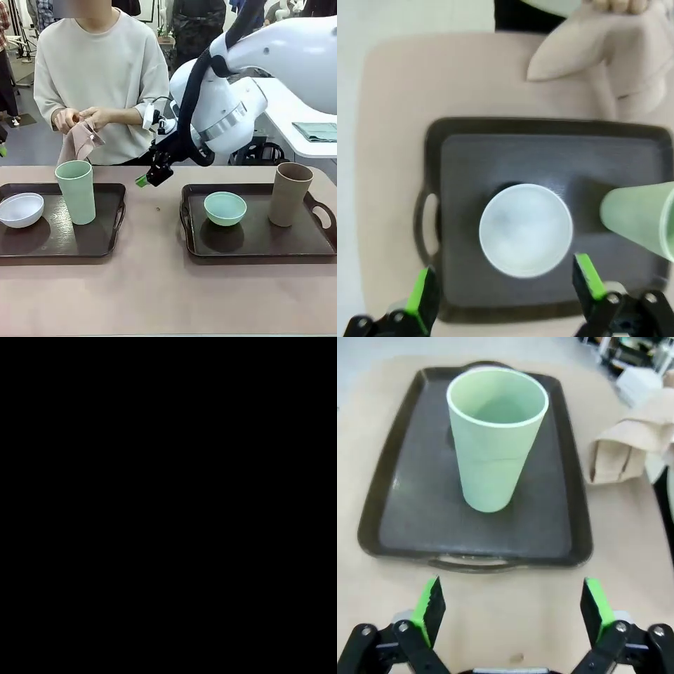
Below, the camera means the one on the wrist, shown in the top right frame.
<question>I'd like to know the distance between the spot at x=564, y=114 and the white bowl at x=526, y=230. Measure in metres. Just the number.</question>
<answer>0.188</answer>
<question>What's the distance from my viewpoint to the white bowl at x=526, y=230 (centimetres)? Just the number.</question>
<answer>34.8</answer>
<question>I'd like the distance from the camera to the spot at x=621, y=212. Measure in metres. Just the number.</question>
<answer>0.316</answer>
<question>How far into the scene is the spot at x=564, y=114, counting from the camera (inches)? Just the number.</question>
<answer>15.4</answer>
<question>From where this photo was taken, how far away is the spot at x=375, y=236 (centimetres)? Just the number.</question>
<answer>32.4</answer>
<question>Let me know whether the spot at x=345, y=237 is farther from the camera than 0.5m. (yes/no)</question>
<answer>yes</answer>
